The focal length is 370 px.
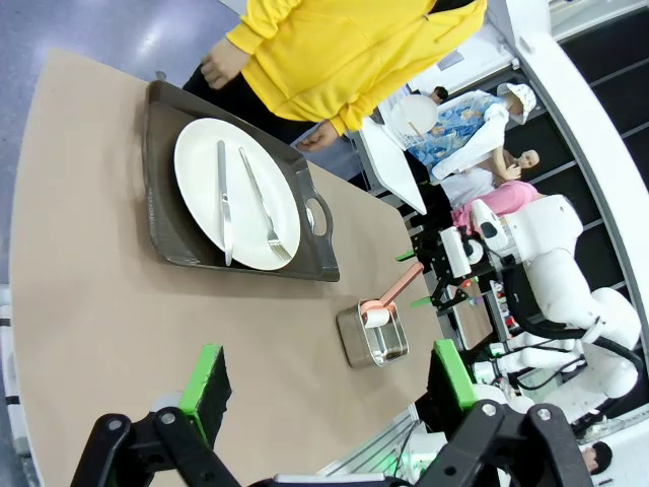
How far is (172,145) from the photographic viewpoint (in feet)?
1.545

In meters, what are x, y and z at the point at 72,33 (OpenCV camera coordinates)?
(-1.187, -1.015, 1.226)

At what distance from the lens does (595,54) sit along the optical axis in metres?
3.468

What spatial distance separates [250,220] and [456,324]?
1815 millimetres

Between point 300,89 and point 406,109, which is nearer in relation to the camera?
point 300,89

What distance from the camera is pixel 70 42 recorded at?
1.210m

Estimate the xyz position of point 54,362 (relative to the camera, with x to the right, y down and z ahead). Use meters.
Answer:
(-0.234, 0.098, 0.247)

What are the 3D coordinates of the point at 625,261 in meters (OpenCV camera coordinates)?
(3.539, 0.141, 3.295)

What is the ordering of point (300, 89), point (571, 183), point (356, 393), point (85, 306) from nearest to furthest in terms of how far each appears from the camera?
point (85, 306) < point (356, 393) < point (300, 89) < point (571, 183)

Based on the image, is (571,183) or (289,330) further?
(571,183)

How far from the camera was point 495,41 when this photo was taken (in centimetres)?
441.6

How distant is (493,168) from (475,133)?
275 mm

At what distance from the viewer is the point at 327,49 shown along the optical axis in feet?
2.370

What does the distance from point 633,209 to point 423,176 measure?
10.400 feet

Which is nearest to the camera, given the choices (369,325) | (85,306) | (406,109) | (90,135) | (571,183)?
(85,306)

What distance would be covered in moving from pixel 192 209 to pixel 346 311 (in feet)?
1.101

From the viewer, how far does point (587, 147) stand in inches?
140.87

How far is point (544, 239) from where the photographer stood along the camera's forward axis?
21.39 inches

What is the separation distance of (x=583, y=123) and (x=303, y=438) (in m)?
4.904

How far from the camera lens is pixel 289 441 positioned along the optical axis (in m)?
0.441

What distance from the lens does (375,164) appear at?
4.454ft

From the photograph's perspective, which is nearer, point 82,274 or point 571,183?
point 82,274

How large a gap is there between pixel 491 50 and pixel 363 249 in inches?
204.05
